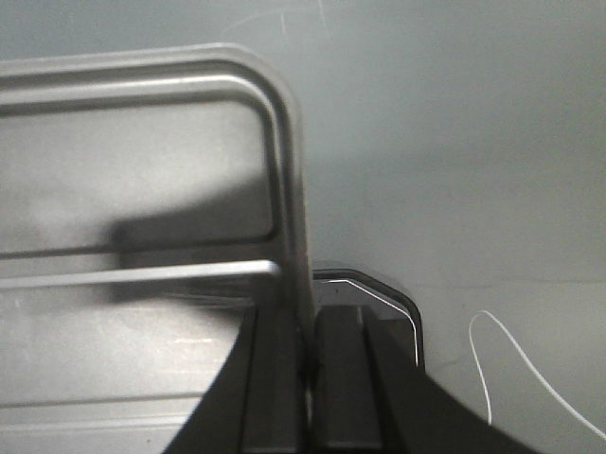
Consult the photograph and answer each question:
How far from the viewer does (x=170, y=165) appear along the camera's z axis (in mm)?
128

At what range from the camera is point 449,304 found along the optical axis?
103.6cm

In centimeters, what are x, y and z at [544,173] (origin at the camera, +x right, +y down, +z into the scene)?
(53.4, -8.3, 103.9)

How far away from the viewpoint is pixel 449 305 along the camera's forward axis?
1035 mm

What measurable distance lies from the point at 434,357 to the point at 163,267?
3.357 ft

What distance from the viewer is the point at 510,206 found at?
3.384ft

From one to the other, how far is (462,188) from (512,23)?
1.185 feet

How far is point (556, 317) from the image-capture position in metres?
1.062

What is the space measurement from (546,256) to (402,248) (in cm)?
33.0

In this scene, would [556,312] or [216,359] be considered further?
[556,312]

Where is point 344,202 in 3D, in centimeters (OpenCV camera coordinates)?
(8.9, -1.8, 99.7)

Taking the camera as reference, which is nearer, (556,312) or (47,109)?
(47,109)

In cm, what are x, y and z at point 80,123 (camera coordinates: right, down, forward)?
(-5.9, -2.3, 12.6)

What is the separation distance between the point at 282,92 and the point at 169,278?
0.060 meters

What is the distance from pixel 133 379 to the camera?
14.1 cm

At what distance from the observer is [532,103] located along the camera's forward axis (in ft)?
3.359

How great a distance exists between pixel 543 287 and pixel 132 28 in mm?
1049

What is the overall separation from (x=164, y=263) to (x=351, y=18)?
3.102ft

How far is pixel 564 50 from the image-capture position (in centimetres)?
101.7

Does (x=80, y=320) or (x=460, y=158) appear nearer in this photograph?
(x=80, y=320)

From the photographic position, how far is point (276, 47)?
3.181ft
